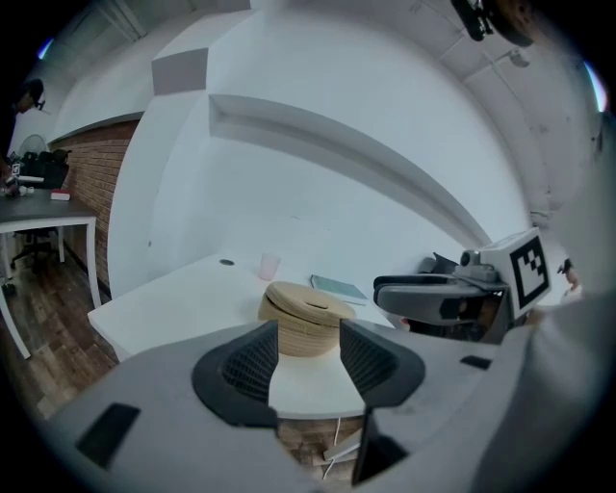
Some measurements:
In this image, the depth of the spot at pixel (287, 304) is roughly 245 millimeters.
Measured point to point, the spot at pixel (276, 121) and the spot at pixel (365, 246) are 788 millimeters apart.
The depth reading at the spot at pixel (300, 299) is 290 millimeters.
